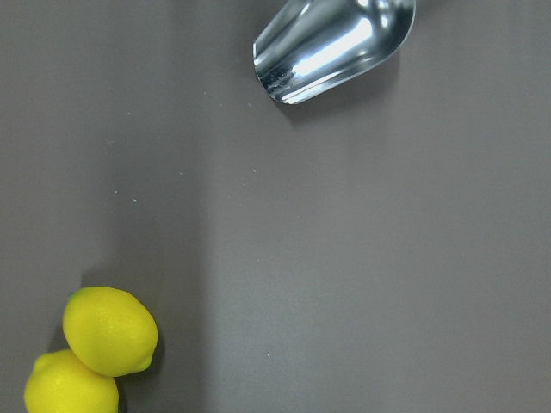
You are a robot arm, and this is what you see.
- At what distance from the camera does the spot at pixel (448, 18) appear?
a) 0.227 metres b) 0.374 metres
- b) 0.374 metres
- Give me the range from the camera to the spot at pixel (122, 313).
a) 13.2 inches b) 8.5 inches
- a) 13.2 inches
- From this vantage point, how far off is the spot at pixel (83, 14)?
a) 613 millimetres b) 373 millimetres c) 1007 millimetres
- b) 373 millimetres
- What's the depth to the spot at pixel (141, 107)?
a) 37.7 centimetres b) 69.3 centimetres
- a) 37.7 centimetres
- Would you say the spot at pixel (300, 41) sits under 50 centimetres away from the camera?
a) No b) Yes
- b) Yes
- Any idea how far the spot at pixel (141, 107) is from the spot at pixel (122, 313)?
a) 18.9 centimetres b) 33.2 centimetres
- a) 18.9 centimetres
